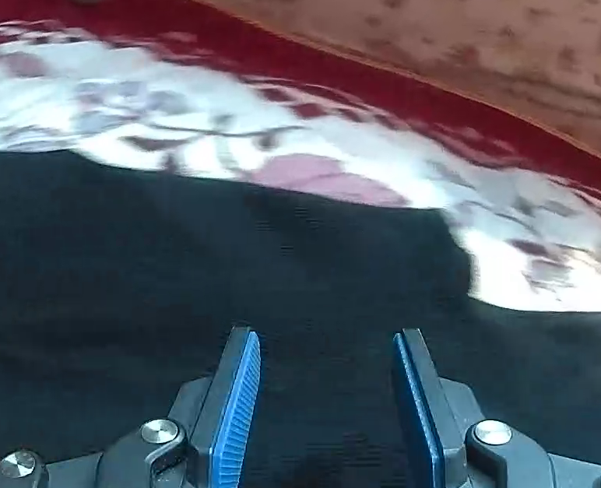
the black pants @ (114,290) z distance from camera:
160 mm
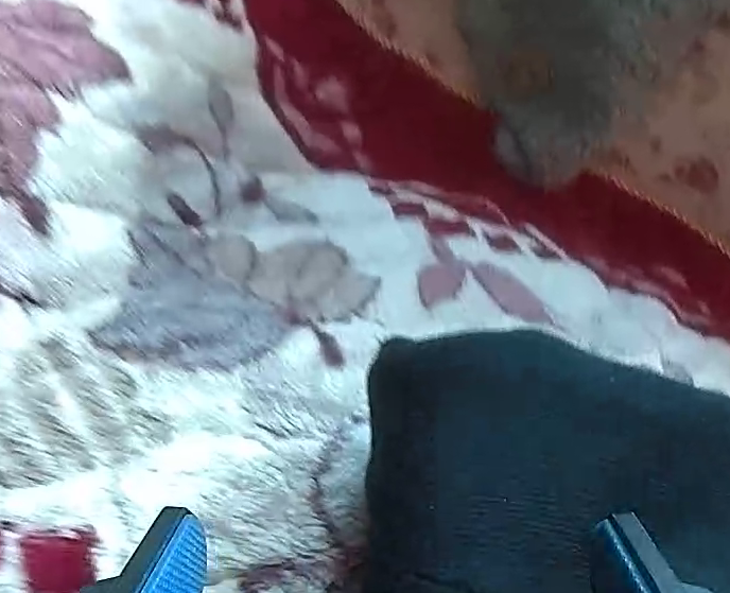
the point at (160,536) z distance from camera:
102 mm
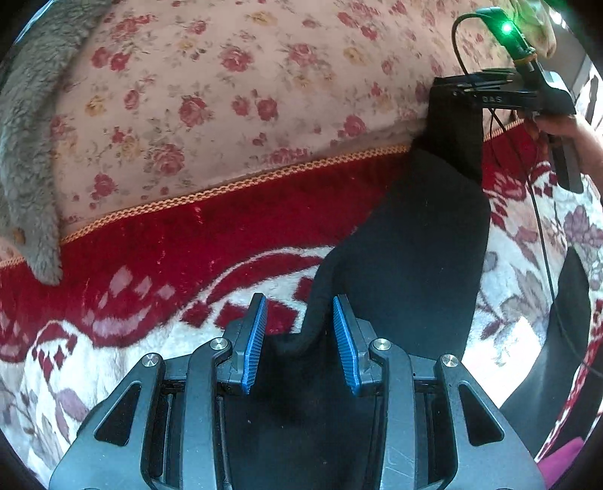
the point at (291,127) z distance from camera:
203 mm
